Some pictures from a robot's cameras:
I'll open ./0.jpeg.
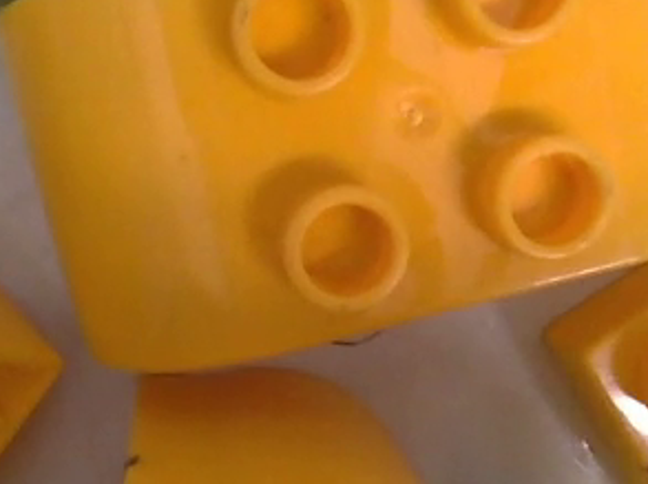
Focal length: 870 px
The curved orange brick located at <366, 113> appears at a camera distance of 7 cm.
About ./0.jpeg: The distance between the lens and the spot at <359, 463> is 7 cm.
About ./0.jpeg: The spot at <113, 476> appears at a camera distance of 9 cm.
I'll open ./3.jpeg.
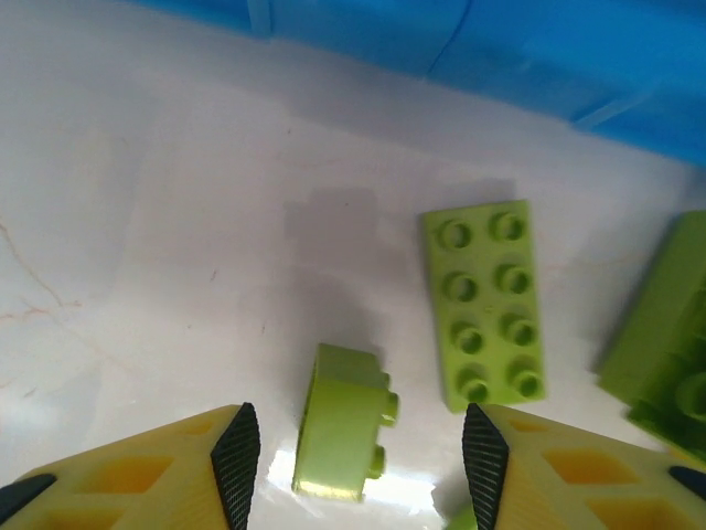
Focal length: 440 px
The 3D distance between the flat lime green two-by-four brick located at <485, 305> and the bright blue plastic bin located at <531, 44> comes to 7 cm.
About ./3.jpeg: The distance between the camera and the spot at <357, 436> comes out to 11 cm.
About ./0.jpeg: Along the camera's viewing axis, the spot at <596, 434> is 9 cm out.
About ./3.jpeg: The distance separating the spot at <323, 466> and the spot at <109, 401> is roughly 8 cm.
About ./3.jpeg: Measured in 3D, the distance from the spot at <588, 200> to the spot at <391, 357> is 8 cm.
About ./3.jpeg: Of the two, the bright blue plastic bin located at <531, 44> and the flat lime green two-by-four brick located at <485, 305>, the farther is the flat lime green two-by-four brick.
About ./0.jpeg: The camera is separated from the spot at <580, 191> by 7 cm.
